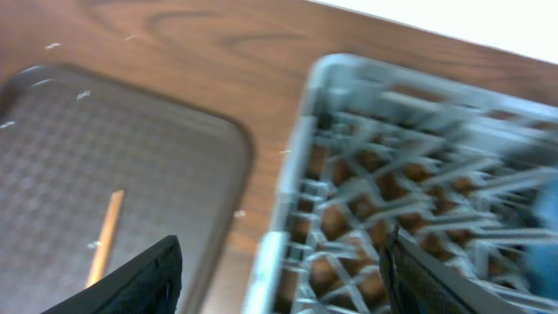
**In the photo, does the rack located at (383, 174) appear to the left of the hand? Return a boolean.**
False

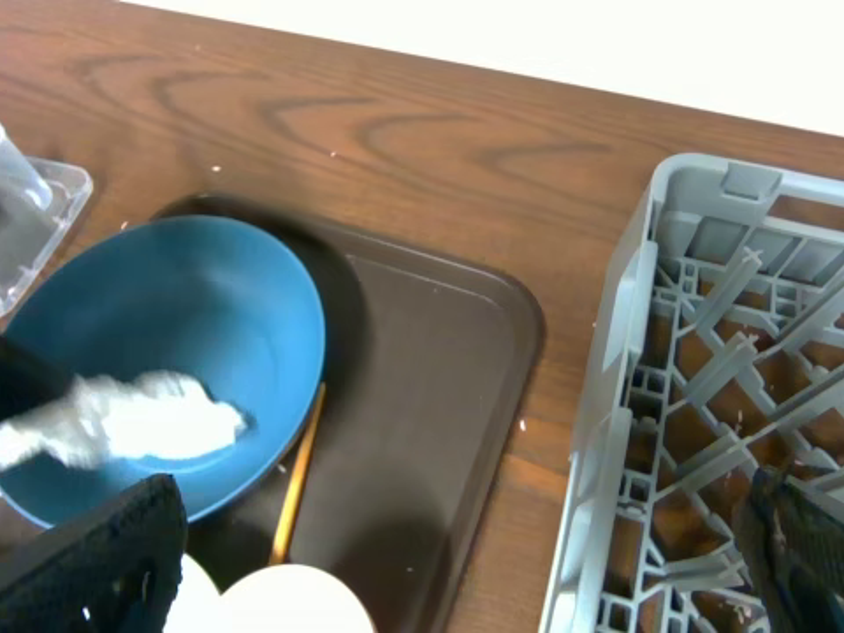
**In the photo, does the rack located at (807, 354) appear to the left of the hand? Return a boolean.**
False

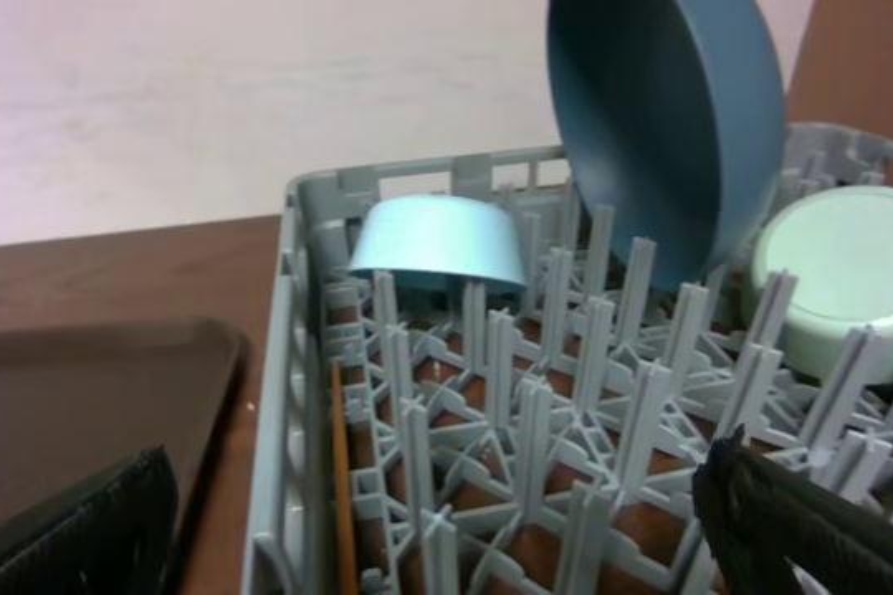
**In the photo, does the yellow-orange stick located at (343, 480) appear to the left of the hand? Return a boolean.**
True

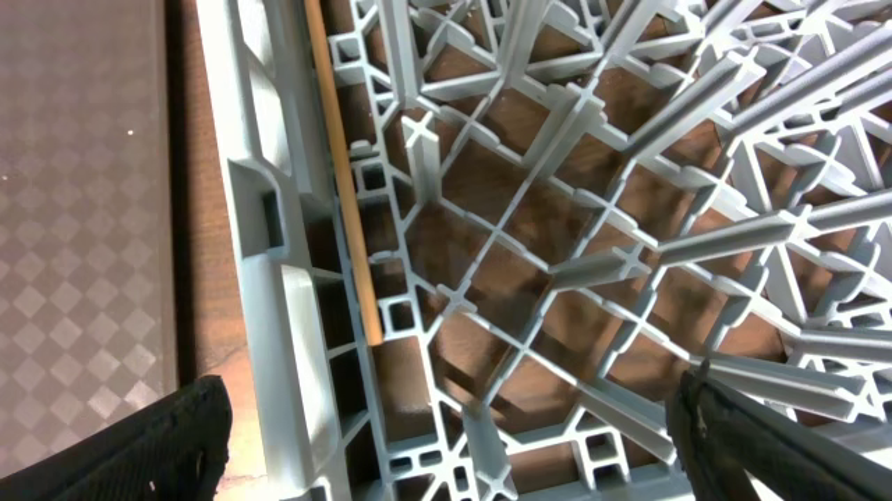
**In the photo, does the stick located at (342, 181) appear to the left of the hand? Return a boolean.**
True

